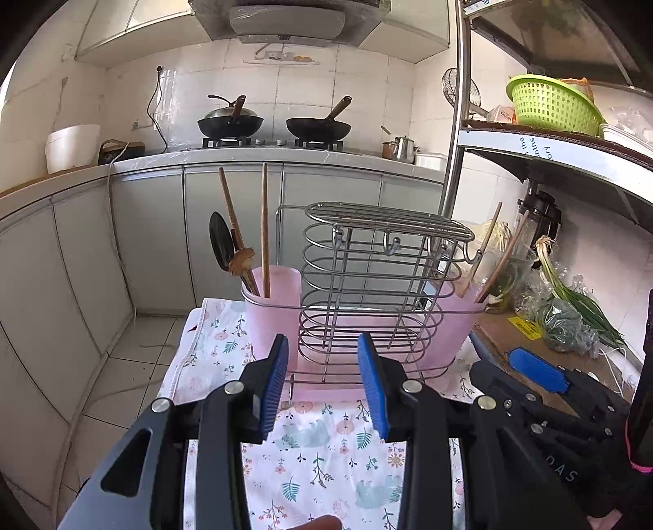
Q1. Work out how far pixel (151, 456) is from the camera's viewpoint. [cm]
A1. It's roughly 4.3 centimeters from the lens.

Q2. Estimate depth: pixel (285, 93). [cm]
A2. Around 112.8 centimeters.

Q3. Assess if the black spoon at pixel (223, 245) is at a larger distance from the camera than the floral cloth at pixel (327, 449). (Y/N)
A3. N

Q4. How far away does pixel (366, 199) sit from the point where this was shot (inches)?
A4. Roughly 37.8 inches.

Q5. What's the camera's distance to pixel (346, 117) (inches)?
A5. Depth: 49.2 inches.

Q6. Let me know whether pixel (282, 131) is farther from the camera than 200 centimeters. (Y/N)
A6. N

